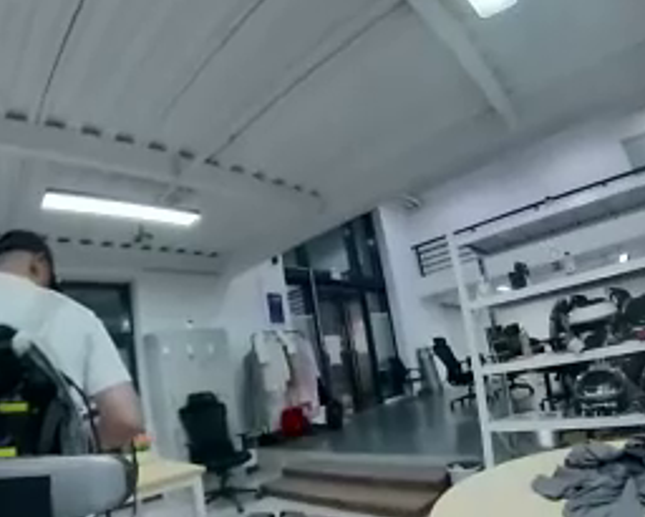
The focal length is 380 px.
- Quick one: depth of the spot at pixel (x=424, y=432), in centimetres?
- 407.1cm
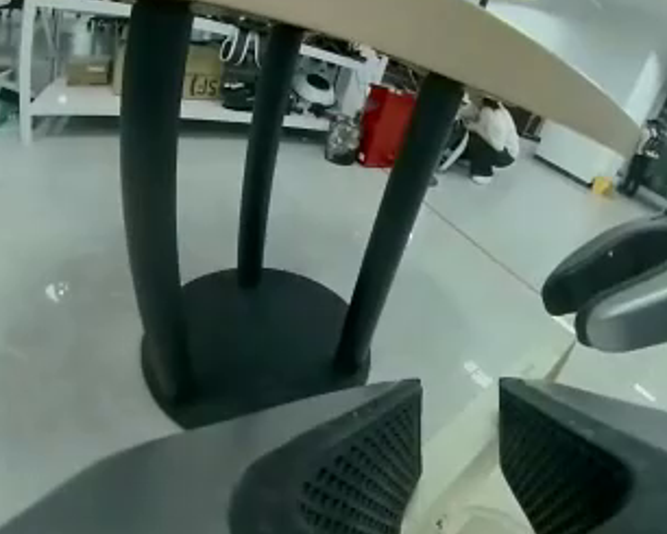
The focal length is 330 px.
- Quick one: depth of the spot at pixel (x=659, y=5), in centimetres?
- 194.0cm
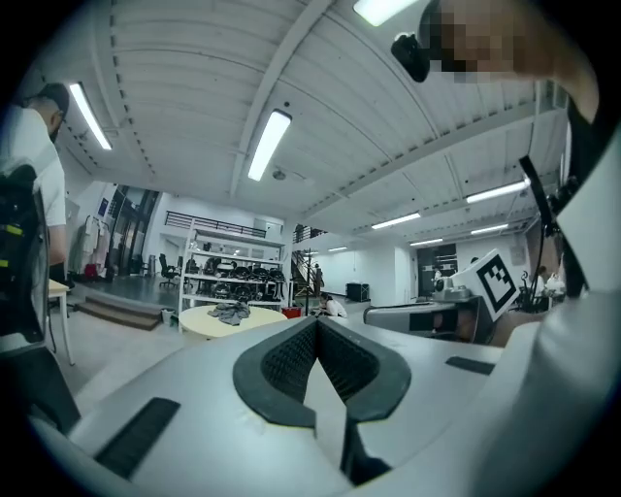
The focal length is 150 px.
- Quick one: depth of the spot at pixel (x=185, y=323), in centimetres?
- 79.3cm
